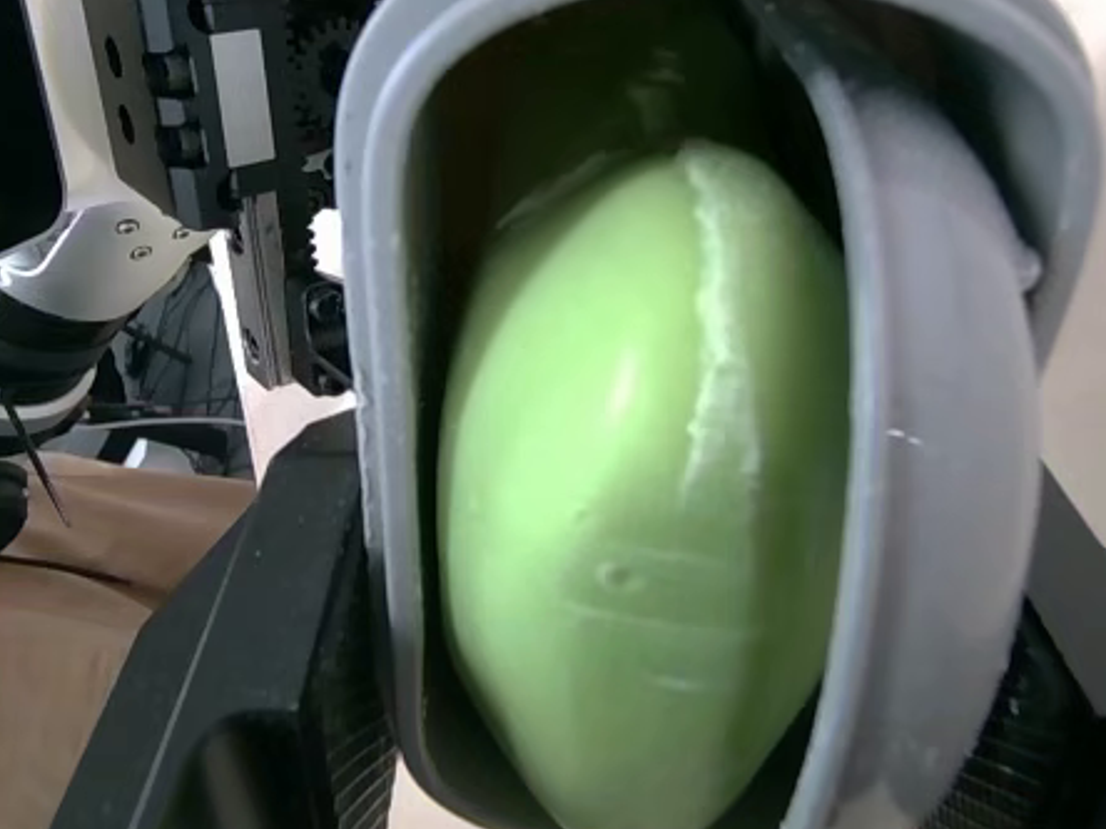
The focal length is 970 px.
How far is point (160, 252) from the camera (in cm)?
25.3
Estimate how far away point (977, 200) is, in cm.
5.6
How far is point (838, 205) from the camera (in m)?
0.060
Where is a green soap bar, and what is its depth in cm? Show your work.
Pixel: (643, 471)
Endpoints: (439, 486), (839, 506)
Span in pixels = √((839 - 439)² + (506 - 486)²) = 400 px
Actual span ≈ 2.4 cm
Depth = focal length × actual span / span in pixels = 970 × 2.4 / 400 = 5.8 cm
